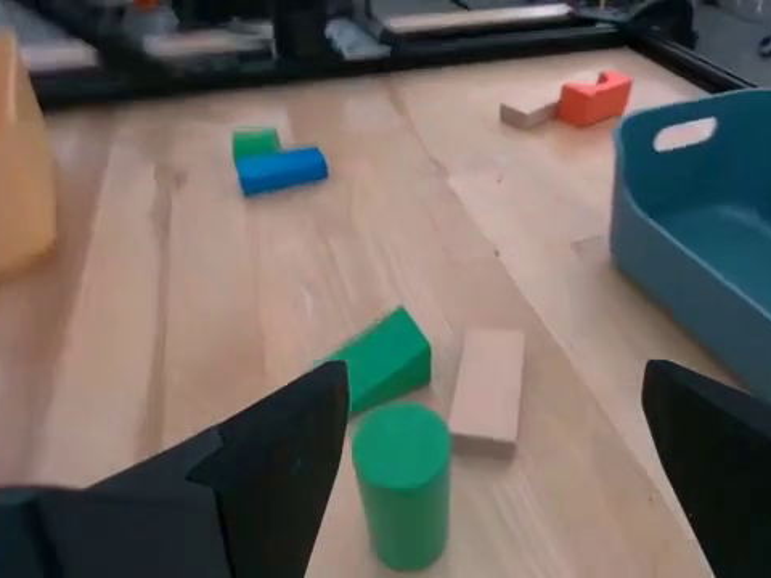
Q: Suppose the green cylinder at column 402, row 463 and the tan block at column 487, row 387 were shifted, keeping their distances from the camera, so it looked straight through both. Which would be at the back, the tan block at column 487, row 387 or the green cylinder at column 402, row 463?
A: the tan block
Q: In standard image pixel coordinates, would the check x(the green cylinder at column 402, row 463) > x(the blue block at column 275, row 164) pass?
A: yes
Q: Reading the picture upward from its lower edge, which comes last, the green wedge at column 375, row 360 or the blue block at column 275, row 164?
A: the blue block
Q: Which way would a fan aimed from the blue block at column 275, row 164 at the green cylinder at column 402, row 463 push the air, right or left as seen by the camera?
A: right
